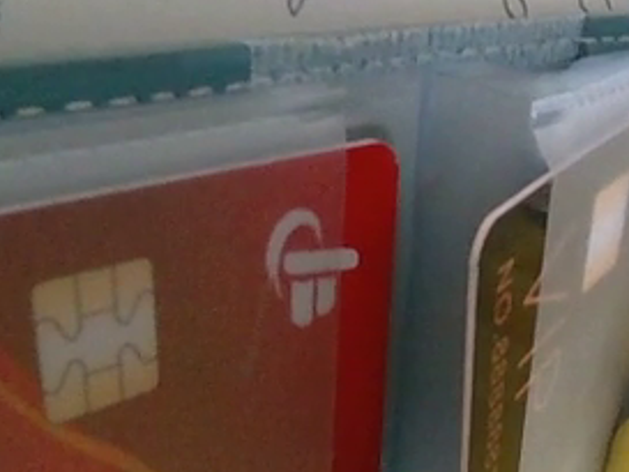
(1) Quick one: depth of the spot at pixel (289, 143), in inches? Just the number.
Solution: 2.9
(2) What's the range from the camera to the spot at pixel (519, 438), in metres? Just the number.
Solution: 0.093
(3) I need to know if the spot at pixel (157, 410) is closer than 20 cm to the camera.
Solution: yes
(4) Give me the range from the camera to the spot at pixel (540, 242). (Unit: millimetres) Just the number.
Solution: 83
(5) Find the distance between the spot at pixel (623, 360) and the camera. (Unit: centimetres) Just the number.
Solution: 11.3
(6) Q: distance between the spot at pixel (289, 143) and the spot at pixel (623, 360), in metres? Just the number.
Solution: 0.062
